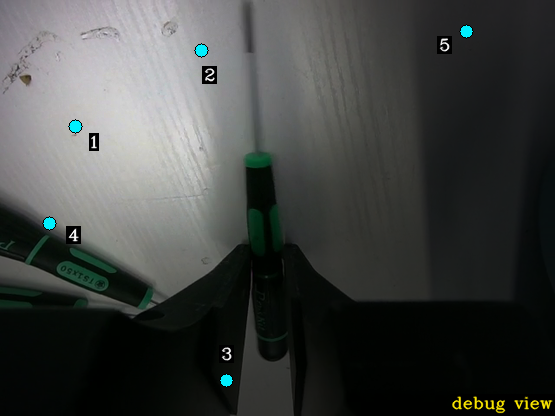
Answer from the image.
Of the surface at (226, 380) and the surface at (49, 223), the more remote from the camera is the surface at (49, 223).
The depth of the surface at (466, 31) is 0.11 meters.
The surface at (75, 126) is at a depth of 0.12 meters.
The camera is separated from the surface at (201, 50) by 0.11 meters.
